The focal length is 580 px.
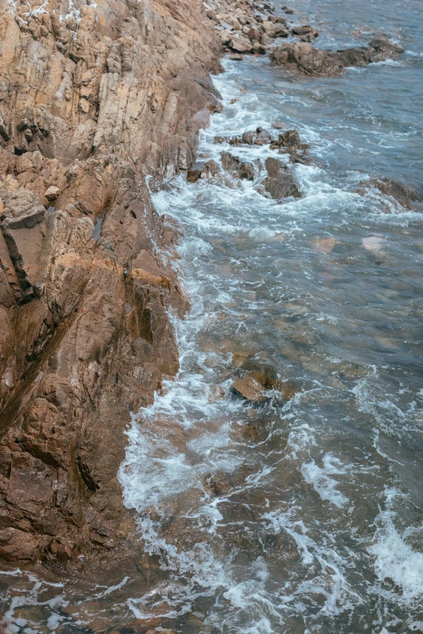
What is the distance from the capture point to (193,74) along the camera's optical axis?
22141mm

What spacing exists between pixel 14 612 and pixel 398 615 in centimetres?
453

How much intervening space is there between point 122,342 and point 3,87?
10.8 meters

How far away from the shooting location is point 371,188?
17.7 m

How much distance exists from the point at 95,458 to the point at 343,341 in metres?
5.84

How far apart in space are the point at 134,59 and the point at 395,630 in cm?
1676

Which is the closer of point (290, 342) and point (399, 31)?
point (290, 342)

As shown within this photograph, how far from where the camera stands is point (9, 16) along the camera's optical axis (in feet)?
57.3

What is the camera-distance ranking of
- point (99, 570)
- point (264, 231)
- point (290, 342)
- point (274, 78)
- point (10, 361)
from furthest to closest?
point (274, 78) → point (264, 231) → point (290, 342) → point (10, 361) → point (99, 570)

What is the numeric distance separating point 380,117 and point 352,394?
16286mm

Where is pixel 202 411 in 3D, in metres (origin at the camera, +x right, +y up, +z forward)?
(-0.14, -1.59, 9.80)

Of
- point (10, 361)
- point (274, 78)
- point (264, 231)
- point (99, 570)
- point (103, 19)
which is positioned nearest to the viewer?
point (99, 570)

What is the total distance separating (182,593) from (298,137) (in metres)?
16.0

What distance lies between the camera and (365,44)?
3117 centimetres

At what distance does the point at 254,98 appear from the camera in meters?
23.7

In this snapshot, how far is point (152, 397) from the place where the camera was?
9.74 metres

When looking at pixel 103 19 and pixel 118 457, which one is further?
pixel 103 19

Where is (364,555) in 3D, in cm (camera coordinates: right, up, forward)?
(203, -317, 773)

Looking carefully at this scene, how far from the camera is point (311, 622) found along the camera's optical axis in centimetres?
693

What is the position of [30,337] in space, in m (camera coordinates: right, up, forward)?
(-2.80, -0.31, 9.01)

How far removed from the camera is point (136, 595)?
704 cm

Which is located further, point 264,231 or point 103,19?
point 103,19

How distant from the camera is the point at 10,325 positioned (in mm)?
9086
